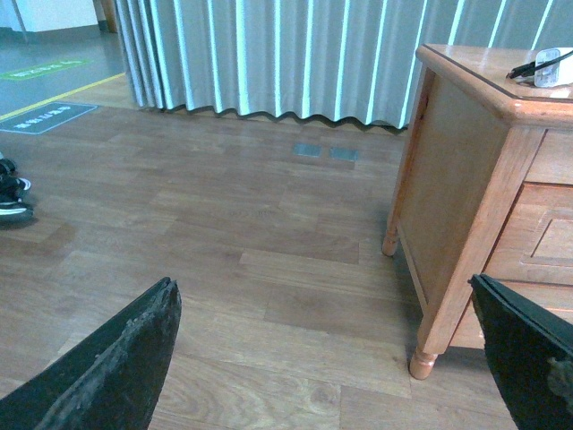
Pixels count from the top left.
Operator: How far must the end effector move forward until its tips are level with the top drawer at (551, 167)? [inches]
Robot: Looking down the gripper's axis, the fingertips are behind the top drawer at (551, 167) by 12.0 in.
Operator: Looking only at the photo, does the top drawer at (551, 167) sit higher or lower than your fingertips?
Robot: In the photo, the top drawer at (551, 167) appears higher than the fingertips.
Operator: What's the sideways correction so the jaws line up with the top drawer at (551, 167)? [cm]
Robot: The left-right offset of the top drawer at (551, 167) with respect to the end effector is 29.8 cm right.
